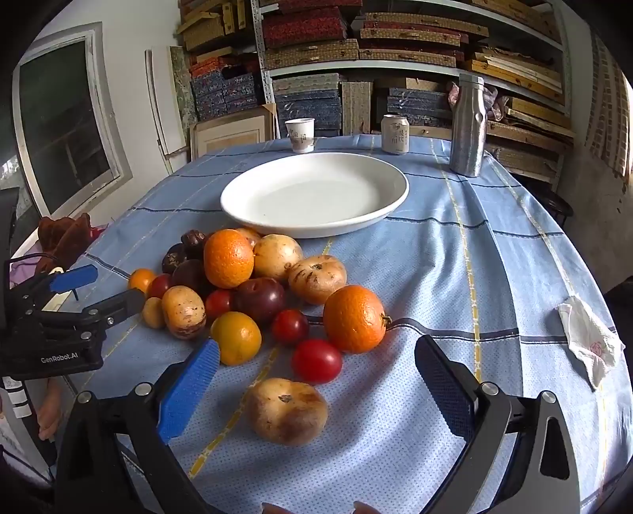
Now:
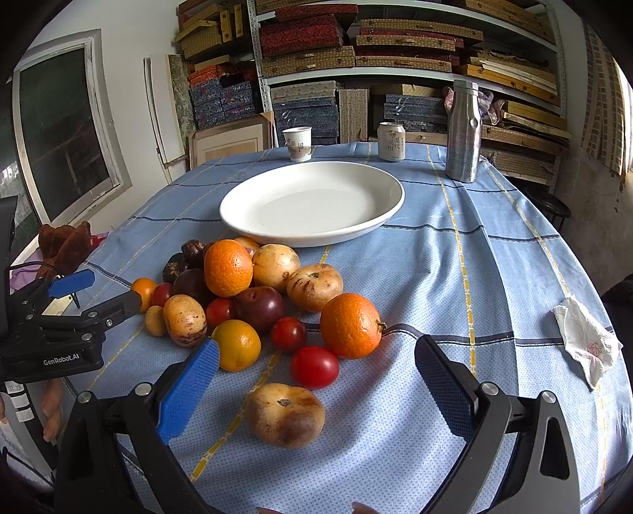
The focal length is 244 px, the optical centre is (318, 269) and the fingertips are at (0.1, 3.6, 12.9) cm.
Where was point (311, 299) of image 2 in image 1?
[314, 291]
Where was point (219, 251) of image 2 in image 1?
[220, 241]
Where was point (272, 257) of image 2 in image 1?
[274, 247]
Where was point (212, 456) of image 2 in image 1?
[210, 453]
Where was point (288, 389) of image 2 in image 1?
[290, 384]
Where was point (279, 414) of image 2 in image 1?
[281, 410]
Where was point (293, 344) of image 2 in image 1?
[295, 337]
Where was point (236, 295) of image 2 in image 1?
[236, 286]
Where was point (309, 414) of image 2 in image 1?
[311, 410]
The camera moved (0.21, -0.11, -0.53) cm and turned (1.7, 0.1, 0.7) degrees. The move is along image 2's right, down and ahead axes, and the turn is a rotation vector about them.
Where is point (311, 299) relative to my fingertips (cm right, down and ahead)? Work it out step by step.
In image 1: (314, 291)
Lens distortion: small
Corrected for the turn = (314, 291) rotated by (-1.7, -0.1, -0.7) degrees = (314, 298)
Disparity in x = 314 - 311 = 3 px, too small to triangulate
Estimated depth ≈ 18.6 cm
Right of the camera = (x - centre x) × depth / focal length = (311 - 318) × 18.6 / 244 = -0.5 cm
Down from the camera = (y - centre y) × depth / focal length = (299 - 269) × 18.6 / 244 = 2.3 cm
Offset = (right, down, depth) - fingertips = (-0.5, 2.3, 18.6) - (0.1, 3.6, 12.9) = (-0.6, -1.3, 5.7) cm
Between the fingers? no
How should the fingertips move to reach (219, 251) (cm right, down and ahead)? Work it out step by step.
In image 1: (220, 241)
Lens distortion: small
Corrected for the turn = (220, 241) rotated by (-1.7, -0.1, -0.7) degrees = (219, 249)
Disparity in y = 249 - 251 = -2 px, too small to triangulate
Estimated depth ≈ 18.0 cm
Right of the camera ≈ -7.7 cm
Down from the camera ≈ -1.4 cm
Offset = (right, down, depth) - fingertips = (-7.7, -1.4, 18.0) - (0.1, 3.6, 12.9) = (-7.8, -5.0, 5.1) cm
Between the fingers? no
